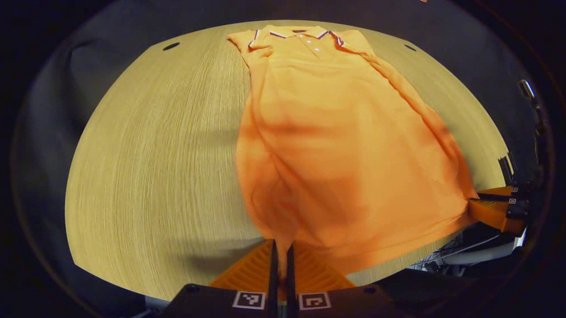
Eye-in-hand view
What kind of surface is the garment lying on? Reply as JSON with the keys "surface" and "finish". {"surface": "table", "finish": "light wood grain"}
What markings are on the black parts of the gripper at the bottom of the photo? They have square black-and-white markers that look like printed codes.
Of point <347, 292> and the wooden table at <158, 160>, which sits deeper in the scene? The wooden table at <158, 160> is the farther one.
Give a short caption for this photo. Grippers holding an orange polo shirt on a table
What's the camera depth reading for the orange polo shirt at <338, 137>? Estimated at 18.1 cm.
